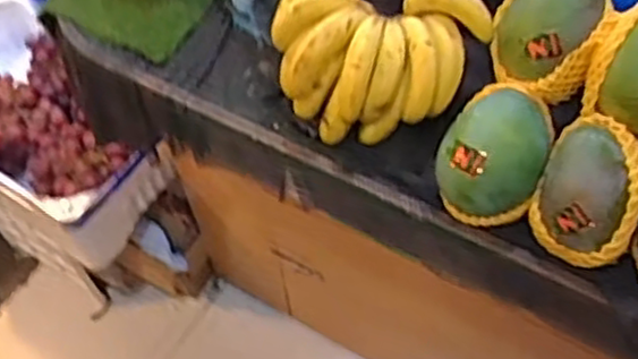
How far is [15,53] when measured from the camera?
1.471m

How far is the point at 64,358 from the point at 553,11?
1.217 m

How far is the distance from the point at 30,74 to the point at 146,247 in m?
0.383

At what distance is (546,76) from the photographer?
791mm

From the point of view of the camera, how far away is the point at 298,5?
0.852 metres

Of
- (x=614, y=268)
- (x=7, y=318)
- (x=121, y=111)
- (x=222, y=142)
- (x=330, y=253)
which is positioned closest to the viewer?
(x=614, y=268)

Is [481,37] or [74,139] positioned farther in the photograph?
[74,139]

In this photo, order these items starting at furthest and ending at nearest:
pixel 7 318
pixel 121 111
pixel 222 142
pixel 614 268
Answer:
1. pixel 7 318
2. pixel 121 111
3. pixel 222 142
4. pixel 614 268

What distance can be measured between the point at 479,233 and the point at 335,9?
0.281 meters

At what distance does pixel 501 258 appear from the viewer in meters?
0.823

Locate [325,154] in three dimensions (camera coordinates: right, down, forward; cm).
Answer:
(0.8, -2.8, 88.7)

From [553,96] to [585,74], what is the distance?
0.037m

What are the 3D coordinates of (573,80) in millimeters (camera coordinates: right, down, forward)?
(254, -98, 791)

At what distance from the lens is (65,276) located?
5.564 feet

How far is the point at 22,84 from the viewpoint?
1460 millimetres

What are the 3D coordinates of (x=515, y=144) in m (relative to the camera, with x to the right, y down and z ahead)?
(0.194, -0.035, 0.783)

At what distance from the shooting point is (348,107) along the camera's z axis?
84.0 cm

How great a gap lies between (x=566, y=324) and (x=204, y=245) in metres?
0.841

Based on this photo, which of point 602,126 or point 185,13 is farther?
point 185,13

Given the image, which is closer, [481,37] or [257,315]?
[481,37]

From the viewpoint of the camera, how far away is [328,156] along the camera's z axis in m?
0.886

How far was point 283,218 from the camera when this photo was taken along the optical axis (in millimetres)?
1278

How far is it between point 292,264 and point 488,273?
1.877 feet
